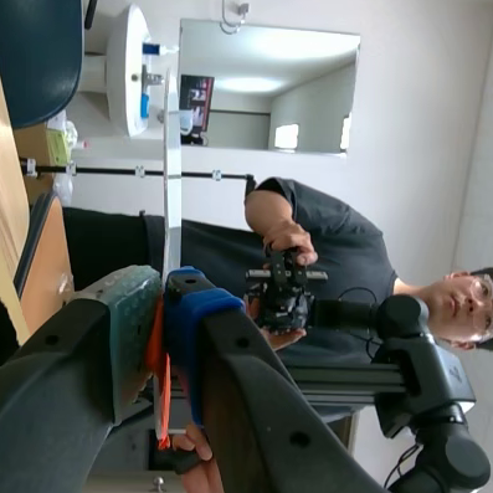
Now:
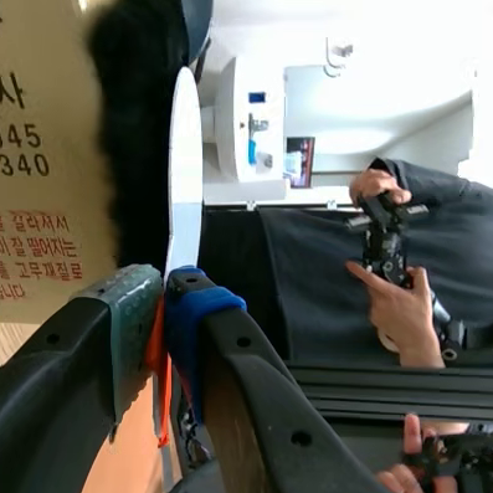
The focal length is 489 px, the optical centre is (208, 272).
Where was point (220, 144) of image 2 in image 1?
[111, 96]
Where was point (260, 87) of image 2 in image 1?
[154, 37]
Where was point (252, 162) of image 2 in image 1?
[144, 116]
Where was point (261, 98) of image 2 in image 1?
[155, 50]
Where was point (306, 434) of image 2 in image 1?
on the gripper
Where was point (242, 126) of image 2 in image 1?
[135, 78]
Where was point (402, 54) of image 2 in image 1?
[295, 18]
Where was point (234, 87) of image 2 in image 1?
[126, 40]
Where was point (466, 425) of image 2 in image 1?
hidden
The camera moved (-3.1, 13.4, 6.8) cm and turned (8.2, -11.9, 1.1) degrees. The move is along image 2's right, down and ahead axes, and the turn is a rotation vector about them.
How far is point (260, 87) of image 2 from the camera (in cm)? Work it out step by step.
In image 1: (154, 37)
Lens distortion: small
Without the rotation = (154, 37) rotated by (-8.2, 11.9, -1.1) degrees = (253, 119)
Disparity in y = 119 - 87 = 32 px
Pixels from centre = 119 - 272 = -153 px
Depth = (focal length * move down - pixels from centre * move ahead) / disparity = (489 * 13.4 - (-153) * 6.8) / 32 = (6552.6 - (-1040.4)) / 32 = 7593 / 32 = 237.3 cm
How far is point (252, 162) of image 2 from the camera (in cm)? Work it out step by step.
In image 1: (144, 116)
Lens distortion: small
Without the rotation = (144, 116) rotated by (-8.2, 11.9, -1.1) degrees = (244, 191)
Disparity in y = 191 - 162 = 29 px
Pixels from centre = 191 - 272 = -81 px
Depth = (focal length * move down - pixels from centre * move ahead) / disparity = (489 * 13.4 - (-81) * 6.8) / 29 = (6552.6 - (-550.8)) / 29 = 7103.4 / 29 = 244.9 cm
